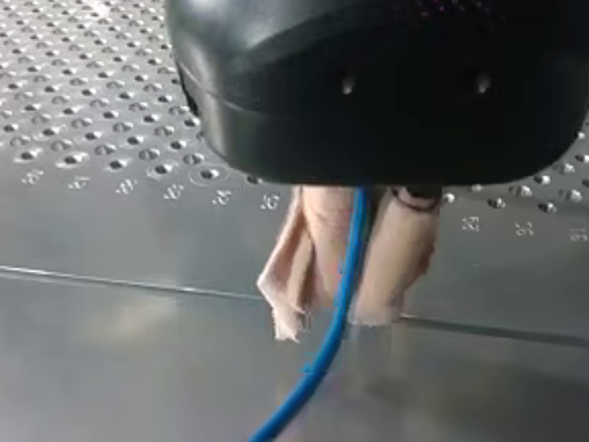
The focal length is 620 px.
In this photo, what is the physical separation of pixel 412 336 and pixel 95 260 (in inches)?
4.48

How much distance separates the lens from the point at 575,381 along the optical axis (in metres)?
0.179

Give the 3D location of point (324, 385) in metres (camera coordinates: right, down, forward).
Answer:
(0.009, 0.048, 0.179)

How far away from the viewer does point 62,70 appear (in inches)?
13.54

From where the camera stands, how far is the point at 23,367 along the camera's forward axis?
7.36 inches

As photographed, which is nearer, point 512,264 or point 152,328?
point 152,328

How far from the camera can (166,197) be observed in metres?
0.253

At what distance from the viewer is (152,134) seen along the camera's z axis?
0.292 m

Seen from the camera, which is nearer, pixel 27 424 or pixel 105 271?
pixel 27 424

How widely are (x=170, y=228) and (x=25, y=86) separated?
0.146 metres

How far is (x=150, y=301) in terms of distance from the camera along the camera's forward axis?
0.680 ft

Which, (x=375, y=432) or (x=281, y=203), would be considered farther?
(x=281, y=203)

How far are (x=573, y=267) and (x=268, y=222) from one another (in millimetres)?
113

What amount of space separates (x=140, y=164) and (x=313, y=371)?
0.133m

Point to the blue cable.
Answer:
(328, 338)

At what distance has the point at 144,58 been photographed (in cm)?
35.6

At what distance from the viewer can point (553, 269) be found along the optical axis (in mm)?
217

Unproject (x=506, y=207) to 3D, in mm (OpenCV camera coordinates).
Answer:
(85, -5, 245)
